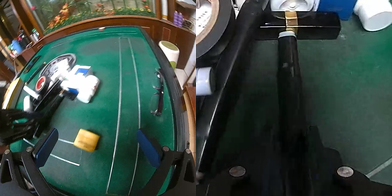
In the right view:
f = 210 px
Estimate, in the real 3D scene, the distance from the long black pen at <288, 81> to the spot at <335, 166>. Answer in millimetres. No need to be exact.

61 mm

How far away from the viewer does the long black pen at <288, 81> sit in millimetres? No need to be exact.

127 mm

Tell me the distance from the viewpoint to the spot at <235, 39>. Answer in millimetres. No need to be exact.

118 mm

